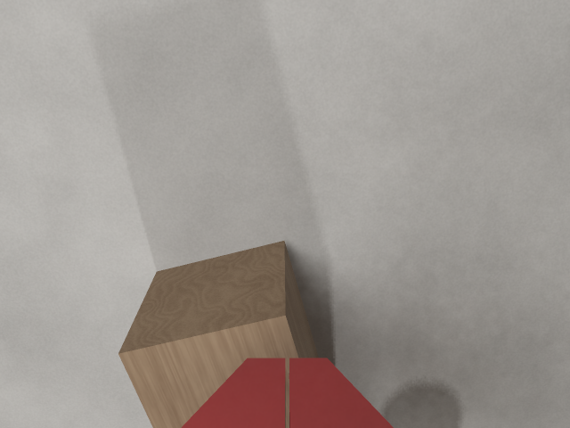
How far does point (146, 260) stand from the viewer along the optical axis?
0.576 ft

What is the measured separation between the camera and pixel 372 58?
0.496 ft

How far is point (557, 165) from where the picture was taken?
164 millimetres

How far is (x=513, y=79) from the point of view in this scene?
0.154m

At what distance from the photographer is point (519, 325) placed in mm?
186

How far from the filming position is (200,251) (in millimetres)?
174

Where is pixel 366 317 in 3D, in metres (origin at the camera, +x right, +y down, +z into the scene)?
(0.029, 0.037, 0.185)

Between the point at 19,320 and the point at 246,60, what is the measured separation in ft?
0.403

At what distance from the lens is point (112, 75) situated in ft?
0.500

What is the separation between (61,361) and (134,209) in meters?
0.069

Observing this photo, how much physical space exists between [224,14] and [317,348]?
118mm

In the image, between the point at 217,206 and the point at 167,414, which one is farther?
the point at 217,206

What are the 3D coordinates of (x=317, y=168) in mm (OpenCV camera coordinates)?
(10, -15, 164)

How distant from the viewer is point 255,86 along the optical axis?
6.06 inches

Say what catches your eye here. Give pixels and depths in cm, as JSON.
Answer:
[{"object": "block", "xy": [213, 329], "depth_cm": 13.4}]

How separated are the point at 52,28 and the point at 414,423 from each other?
0.620 feet
